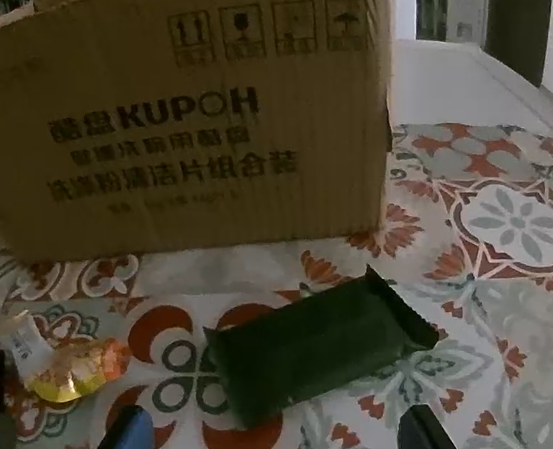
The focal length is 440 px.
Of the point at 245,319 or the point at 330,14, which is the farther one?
the point at 245,319

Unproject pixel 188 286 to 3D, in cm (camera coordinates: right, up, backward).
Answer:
(-4.6, -3.2, -22.8)

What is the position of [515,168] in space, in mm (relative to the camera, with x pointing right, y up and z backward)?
(177, 47, -296)

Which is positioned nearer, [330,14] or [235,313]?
[330,14]

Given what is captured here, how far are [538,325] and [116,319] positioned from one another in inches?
8.32

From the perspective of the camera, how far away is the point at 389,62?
0.185 meters

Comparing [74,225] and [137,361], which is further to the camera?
[74,225]

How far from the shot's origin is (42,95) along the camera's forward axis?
18.3 cm

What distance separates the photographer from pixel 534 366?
0.166 meters

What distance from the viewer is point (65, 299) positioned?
0.229m

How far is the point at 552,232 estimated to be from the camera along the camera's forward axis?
23.7cm

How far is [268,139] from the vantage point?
0.205 m

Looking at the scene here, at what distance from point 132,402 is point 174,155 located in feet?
0.380

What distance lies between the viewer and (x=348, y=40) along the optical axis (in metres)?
0.174

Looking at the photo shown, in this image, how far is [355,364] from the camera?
169mm

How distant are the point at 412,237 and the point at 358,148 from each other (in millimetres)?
67

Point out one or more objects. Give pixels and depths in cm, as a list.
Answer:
- dark green packet (312, 352): 17.4 cm
- upright cardboard box (183, 119): 19.6 cm

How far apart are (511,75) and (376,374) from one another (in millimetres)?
448
